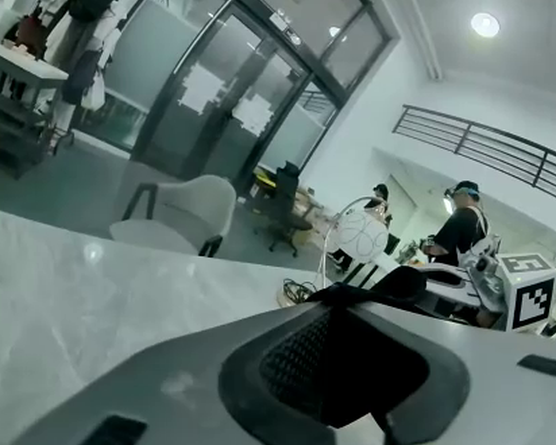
(1) What's the camera depth reading for the spot at (169, 144)?
(1) 3.6 feet (2) 5.6 feet (3) 8.7 feet (4) 2.3 feet
Solution: (3)
(2) Can you measure the spot at (277, 182) to the spot at (481, 186)?
(1) 5.1 feet (2) 2.5 feet (3) 21.7 feet (4) 10.5 feet
Solution: (4)
(3) How far away from the viewer does the spot at (212, 131) sit?
(1) 9.1 feet (2) 17.1 feet
Solution: (1)
(4) What depth does the camera see the spot at (481, 186) at?
(1) 7.1 feet (2) 1.7 feet (3) 3.5 feet (4) 14.4 feet
Solution: (1)
